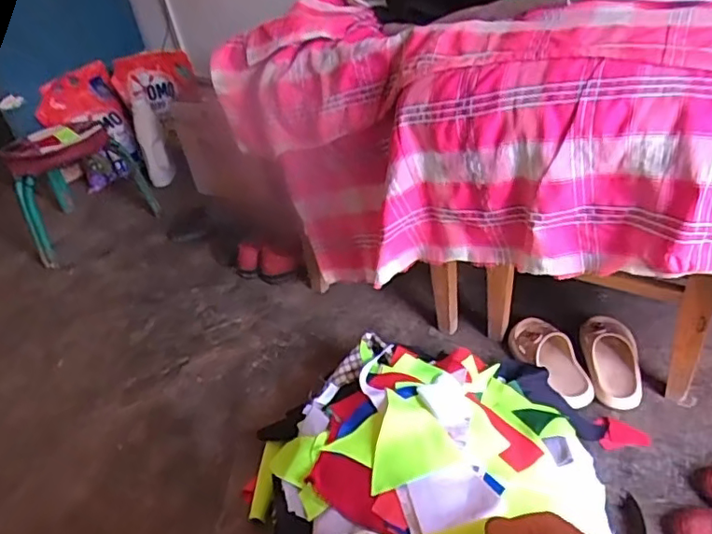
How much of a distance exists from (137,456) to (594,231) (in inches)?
34.43

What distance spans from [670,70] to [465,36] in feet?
0.960

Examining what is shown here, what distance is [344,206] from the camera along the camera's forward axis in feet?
3.836

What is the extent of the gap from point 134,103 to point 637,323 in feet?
5.247

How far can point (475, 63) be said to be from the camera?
31.99 inches

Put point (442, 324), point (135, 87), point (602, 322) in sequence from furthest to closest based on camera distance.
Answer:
point (135, 87) → point (442, 324) → point (602, 322)

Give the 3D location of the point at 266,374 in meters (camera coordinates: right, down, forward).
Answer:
(-0.183, 0.222, 1.215)

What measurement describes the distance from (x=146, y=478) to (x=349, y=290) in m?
0.559

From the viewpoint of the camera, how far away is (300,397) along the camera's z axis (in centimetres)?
115.8

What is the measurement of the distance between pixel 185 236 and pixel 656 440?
51.49 inches

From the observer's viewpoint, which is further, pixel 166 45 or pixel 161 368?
pixel 166 45

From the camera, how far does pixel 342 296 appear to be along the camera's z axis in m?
1.348

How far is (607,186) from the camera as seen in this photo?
2.420 feet

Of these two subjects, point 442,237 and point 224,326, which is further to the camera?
point 224,326

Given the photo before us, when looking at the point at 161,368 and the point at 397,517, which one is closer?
the point at 397,517

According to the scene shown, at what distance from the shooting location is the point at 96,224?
174.3cm

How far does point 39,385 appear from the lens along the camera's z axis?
4.206 feet

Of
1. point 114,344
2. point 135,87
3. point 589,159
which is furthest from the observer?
point 135,87

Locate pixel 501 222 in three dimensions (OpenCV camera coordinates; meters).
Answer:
(0.219, -0.067, 0.869)

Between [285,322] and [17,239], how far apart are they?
99.6 centimetres

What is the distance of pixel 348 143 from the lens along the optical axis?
1.073 m

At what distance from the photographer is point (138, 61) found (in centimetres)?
189.2

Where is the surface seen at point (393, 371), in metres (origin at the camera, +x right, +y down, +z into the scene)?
(0.066, 0.183, 1.026)
